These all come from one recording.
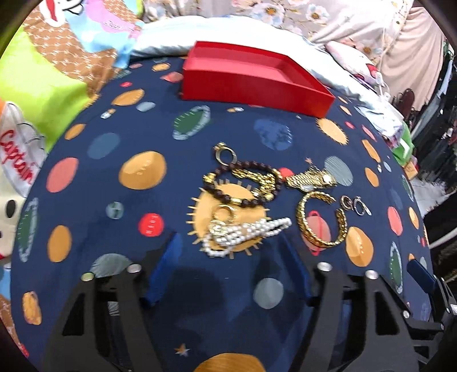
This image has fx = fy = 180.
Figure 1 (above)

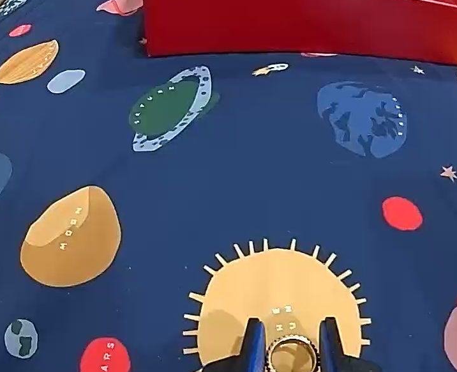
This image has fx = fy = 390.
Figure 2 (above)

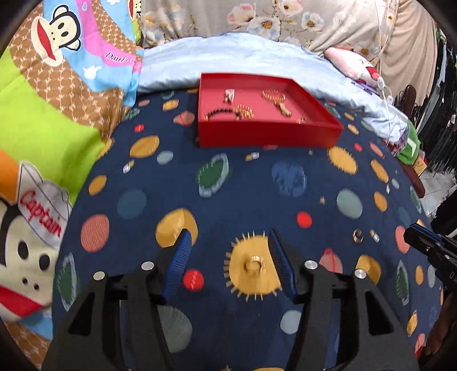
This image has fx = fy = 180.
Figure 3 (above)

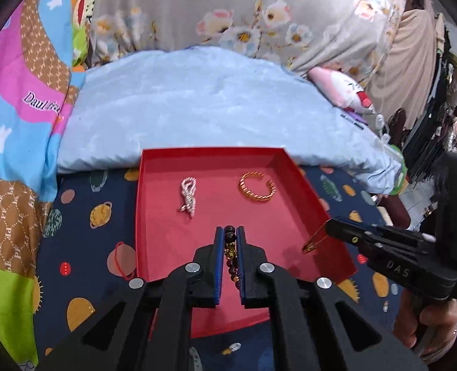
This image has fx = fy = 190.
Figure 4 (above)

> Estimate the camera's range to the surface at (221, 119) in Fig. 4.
I'd say 36.9 centimetres.
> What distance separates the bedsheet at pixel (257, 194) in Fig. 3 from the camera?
I'd say 20.9 centimetres.
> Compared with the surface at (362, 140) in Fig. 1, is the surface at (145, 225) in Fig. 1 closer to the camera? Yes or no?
yes
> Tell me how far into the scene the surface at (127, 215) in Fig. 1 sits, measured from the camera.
Depth: 12.5 centimetres.
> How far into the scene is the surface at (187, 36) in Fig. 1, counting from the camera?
Somewhere near 36.4 centimetres.
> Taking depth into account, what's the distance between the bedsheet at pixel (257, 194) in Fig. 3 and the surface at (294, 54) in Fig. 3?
105.5 centimetres or so.
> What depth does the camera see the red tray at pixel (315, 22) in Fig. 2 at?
Roughly 22.3 centimetres.
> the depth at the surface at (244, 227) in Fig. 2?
Depth: 15.9 centimetres.
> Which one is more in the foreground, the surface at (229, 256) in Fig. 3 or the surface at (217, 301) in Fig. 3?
Looks like the surface at (217, 301) in Fig. 3.
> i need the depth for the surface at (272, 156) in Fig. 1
It's roughly 18.9 centimetres from the lens.
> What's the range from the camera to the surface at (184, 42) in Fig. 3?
It's 73.0 centimetres away.
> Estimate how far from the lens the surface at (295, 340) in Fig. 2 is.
Close to 12.9 centimetres.
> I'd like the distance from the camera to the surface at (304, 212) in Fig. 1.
About 15.6 centimetres.
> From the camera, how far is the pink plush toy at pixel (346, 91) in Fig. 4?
Approximately 75.2 centimetres.
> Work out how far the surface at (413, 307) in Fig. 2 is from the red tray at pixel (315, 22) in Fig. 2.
Close to 17.3 centimetres.
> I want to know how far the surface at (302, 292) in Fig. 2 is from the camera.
Depth: 14.1 centimetres.
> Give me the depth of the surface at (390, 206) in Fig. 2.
The surface at (390, 206) in Fig. 2 sits about 16.7 centimetres away.
